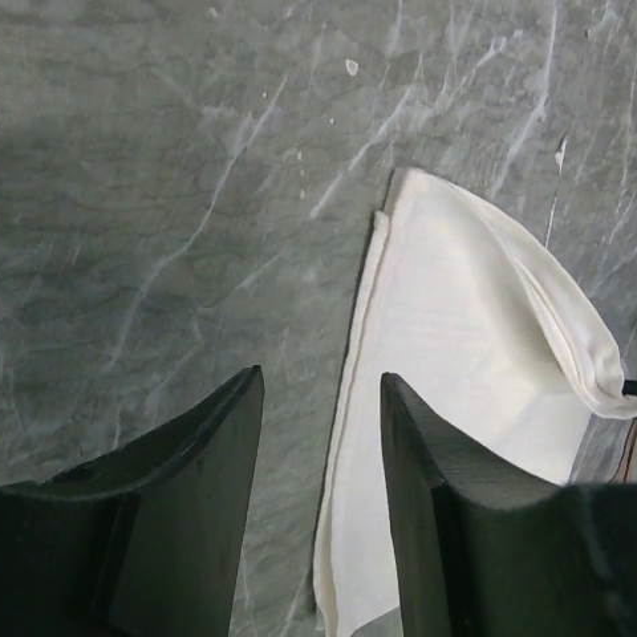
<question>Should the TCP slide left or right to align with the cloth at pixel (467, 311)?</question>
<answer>right</answer>
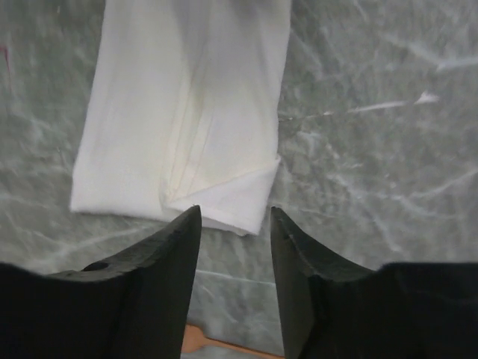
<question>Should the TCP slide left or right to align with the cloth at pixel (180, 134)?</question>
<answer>left</answer>
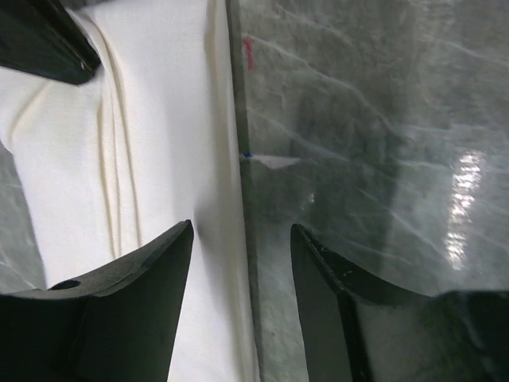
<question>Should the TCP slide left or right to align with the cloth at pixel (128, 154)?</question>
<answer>left</answer>
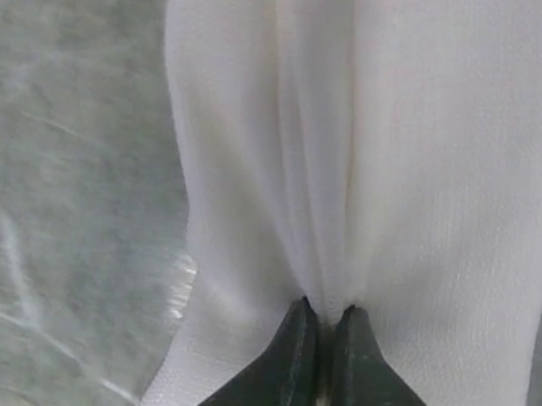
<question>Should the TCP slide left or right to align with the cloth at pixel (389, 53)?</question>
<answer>right</answer>
